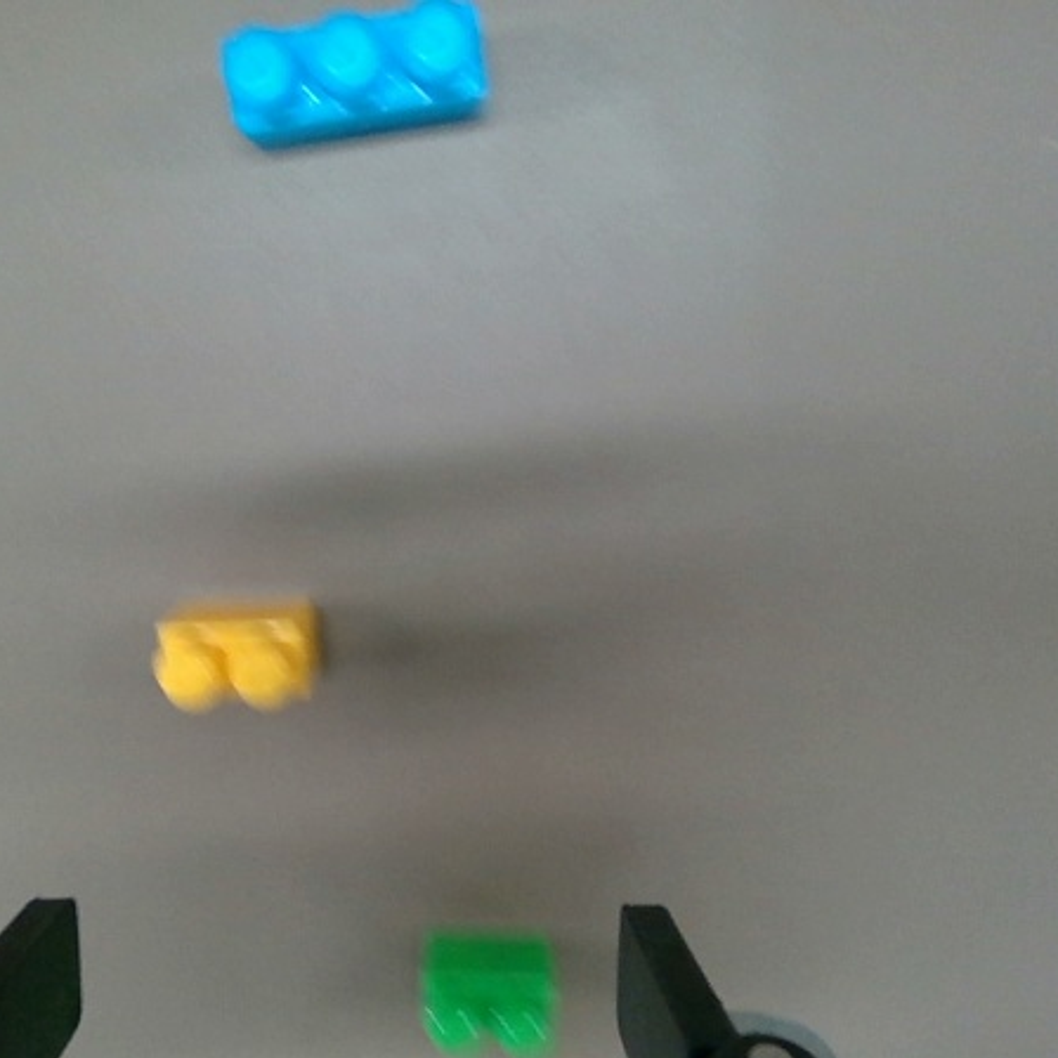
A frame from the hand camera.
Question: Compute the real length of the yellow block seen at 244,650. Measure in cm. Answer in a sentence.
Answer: I'd guess 7.4 centimetres.

